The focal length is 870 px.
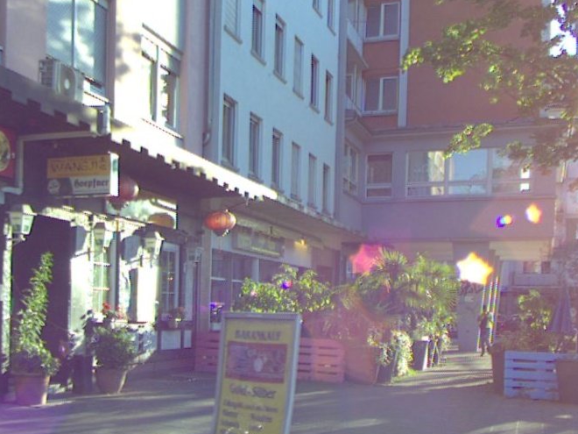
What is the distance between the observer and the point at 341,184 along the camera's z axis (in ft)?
101

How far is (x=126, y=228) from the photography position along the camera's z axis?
48.1 ft

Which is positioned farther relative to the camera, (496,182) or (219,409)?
(496,182)

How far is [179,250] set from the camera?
17.3m

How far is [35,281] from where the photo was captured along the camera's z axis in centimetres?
1091

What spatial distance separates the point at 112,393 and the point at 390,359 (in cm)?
657

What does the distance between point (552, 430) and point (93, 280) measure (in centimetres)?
693

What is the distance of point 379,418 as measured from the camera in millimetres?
11814

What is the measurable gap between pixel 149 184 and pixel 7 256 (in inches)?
135

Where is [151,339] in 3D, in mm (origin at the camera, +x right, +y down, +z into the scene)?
(-2530, 2146, 15770)

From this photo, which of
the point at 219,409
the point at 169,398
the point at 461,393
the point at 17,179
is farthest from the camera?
the point at 461,393

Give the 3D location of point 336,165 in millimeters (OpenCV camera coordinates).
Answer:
(1516, -1670, 30905)

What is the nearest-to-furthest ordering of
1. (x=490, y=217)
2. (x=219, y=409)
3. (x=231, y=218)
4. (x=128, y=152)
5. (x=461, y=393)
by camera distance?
(x=219, y=409)
(x=128, y=152)
(x=461, y=393)
(x=231, y=218)
(x=490, y=217)

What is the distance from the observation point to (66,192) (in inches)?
478

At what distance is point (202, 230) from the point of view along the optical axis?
60.9ft

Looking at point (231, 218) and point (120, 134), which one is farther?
point (231, 218)

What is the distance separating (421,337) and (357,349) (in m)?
4.97

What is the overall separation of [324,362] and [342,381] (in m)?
0.94

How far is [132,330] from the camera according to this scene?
15.0 meters

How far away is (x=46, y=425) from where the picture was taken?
9160mm

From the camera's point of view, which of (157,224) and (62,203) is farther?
(157,224)

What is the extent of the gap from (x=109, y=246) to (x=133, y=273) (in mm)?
691

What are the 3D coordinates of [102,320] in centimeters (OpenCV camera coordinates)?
(-298, 158, 1366)
